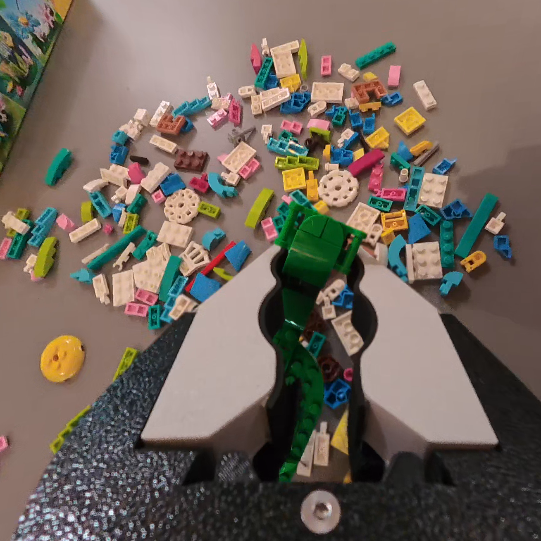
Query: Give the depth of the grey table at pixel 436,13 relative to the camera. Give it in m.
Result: That's 0.257 meters.
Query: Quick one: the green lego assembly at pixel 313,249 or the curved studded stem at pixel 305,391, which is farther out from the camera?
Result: The curved studded stem is the farther one.
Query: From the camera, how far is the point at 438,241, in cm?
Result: Close to 20.3 centimeters.
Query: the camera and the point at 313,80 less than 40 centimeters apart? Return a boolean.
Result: true
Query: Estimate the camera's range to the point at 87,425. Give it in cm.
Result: Around 7.0 centimeters.
